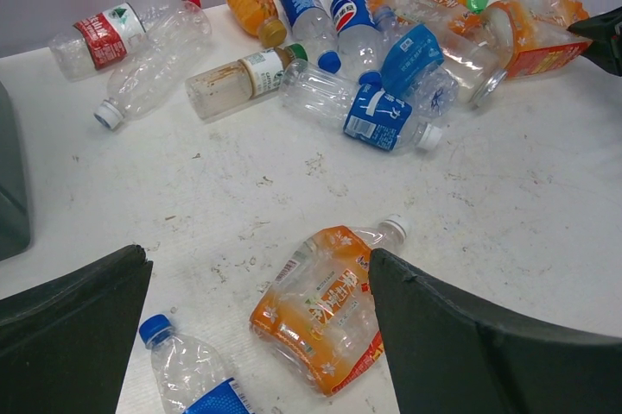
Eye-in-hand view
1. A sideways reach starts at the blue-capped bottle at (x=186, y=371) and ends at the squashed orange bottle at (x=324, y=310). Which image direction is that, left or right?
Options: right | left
right
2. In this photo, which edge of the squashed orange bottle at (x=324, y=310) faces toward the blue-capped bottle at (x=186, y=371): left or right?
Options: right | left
left
